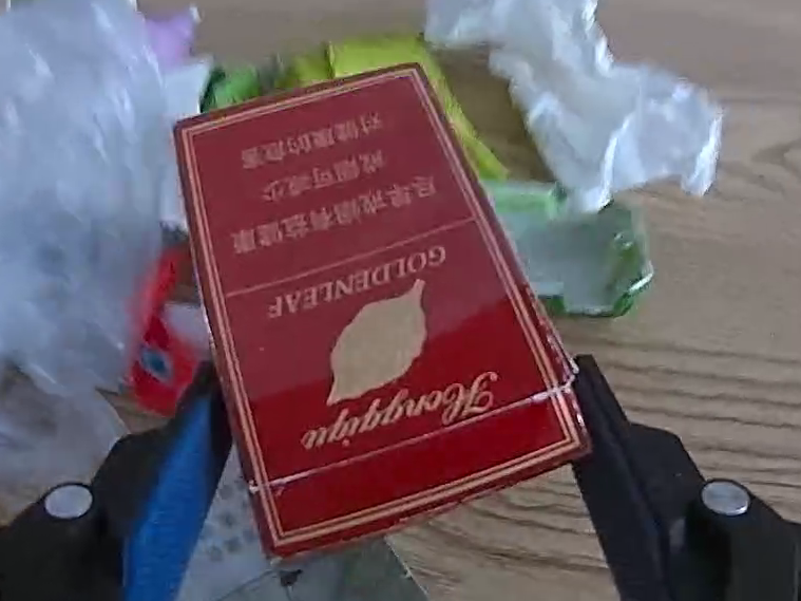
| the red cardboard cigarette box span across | 55 millimeters |
